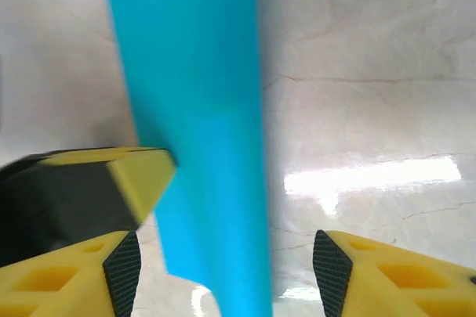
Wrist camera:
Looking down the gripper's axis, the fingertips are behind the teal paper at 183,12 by 8.6 cm.
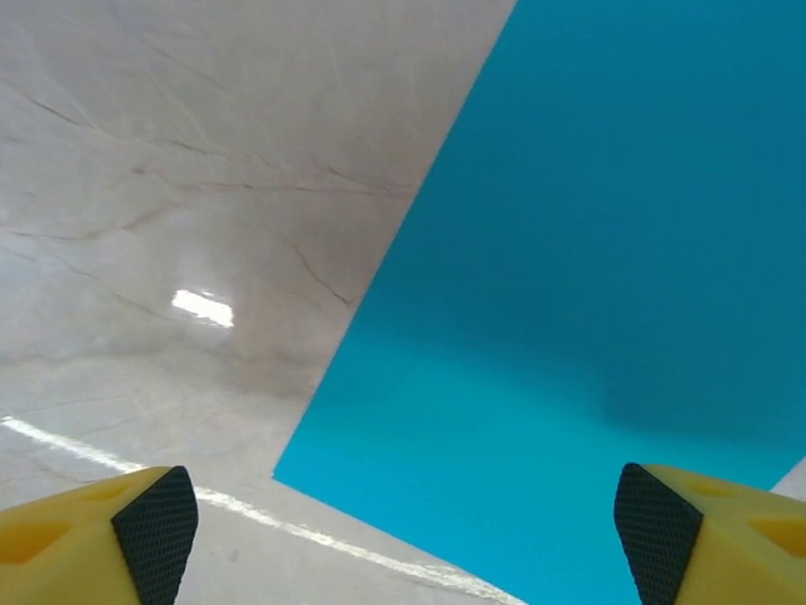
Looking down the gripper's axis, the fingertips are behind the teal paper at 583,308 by 2.3 cm.
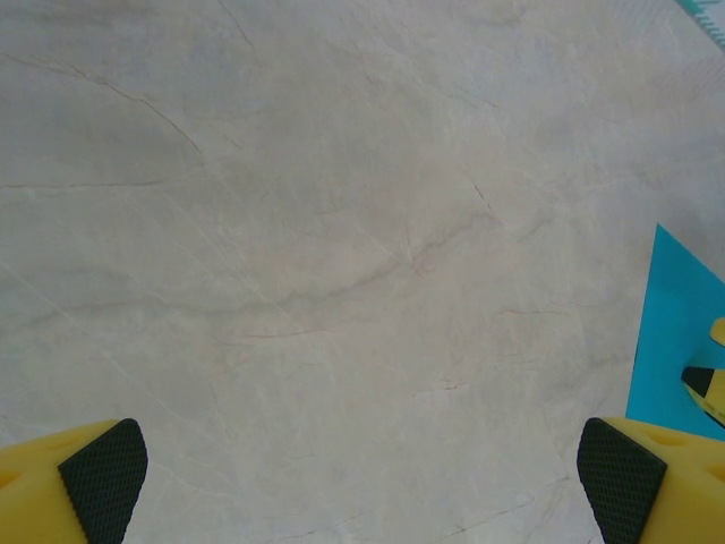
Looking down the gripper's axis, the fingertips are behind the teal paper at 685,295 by 27.9 cm.
